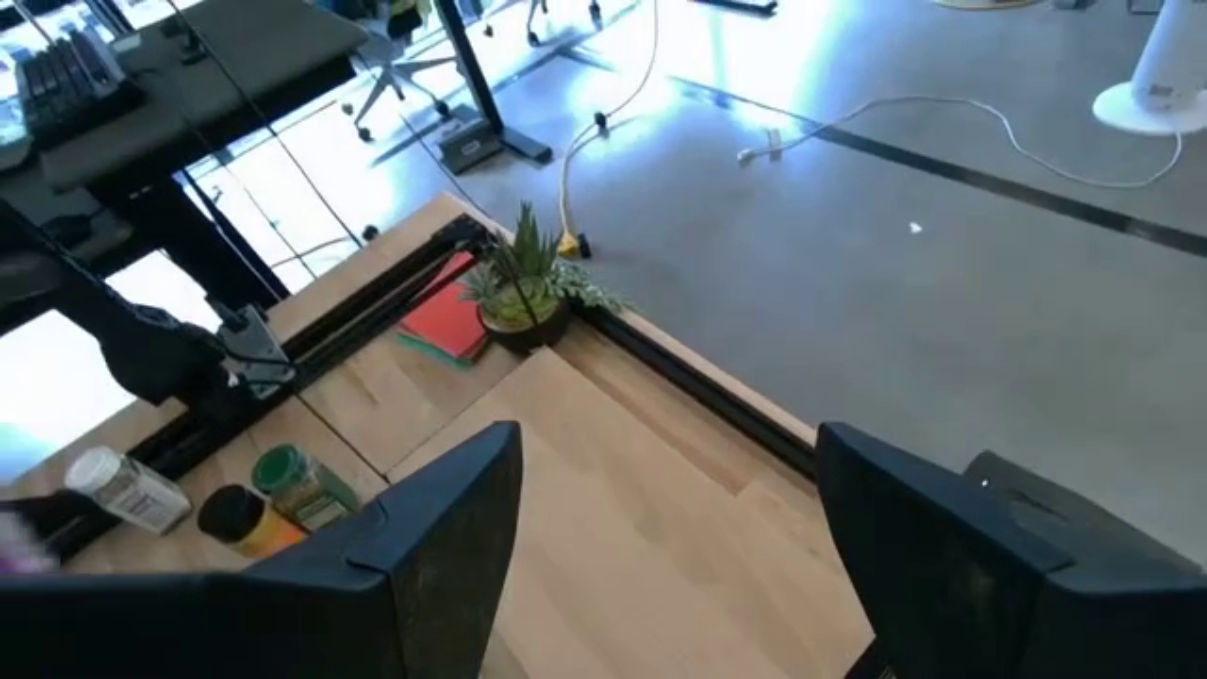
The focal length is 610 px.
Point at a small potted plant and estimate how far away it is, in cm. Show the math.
Location: (525, 283)
Opposite edges: (489, 331), (565, 261)
Size in the image = √((565 − 489)² + (331 − 261)²) = 103 px
Real size ≈ 11.4 cm
Depth = focal length × real size / size in the image = 610 × 11.4 / 103 = 67.5 cm
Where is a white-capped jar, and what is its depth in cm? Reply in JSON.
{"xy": [110, 478], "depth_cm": 58.2}
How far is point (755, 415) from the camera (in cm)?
55.5
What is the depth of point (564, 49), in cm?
315.6
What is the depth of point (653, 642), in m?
0.420
